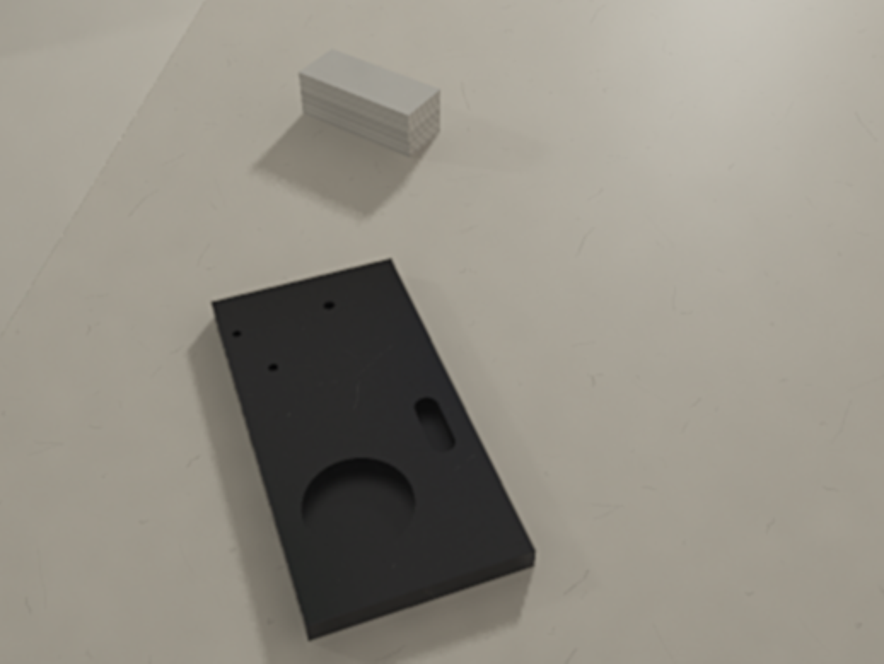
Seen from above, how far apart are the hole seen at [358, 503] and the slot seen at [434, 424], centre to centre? Approx. 5cm.
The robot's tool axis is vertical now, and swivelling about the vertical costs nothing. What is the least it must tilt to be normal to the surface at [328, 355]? Approx. 0 deg.
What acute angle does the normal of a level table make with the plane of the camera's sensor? Approx. 46 deg.
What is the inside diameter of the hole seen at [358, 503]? Approx. 5cm.
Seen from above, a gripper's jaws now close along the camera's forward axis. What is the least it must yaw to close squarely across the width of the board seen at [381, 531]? Approx. 70 deg.
